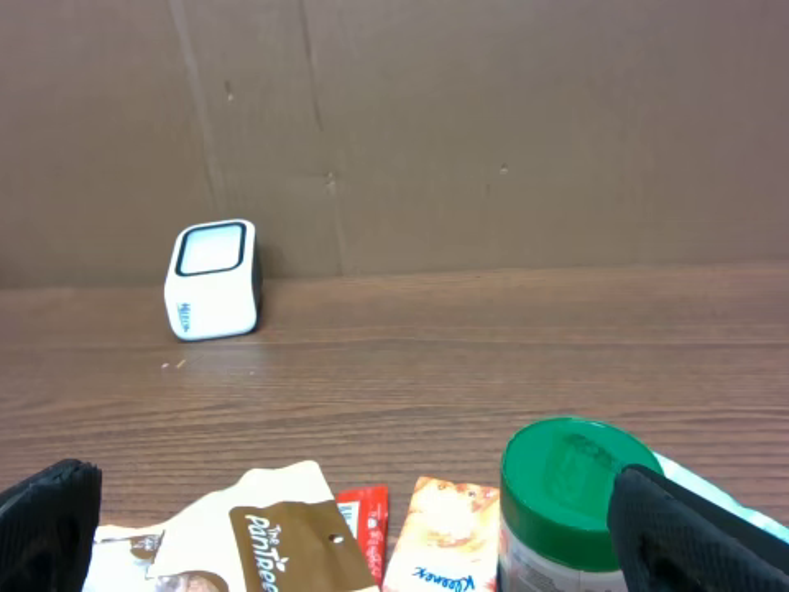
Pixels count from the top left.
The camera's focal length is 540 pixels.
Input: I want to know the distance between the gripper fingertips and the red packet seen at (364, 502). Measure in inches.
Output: 9.5 inches
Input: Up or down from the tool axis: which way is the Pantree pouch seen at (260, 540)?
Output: down
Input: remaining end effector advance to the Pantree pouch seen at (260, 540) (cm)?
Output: 13.2 centimetres
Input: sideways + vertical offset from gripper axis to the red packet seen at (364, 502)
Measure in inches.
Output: 0.1 inches right, 6.9 inches down
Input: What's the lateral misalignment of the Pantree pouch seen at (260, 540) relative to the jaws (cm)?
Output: 5.2 centimetres left
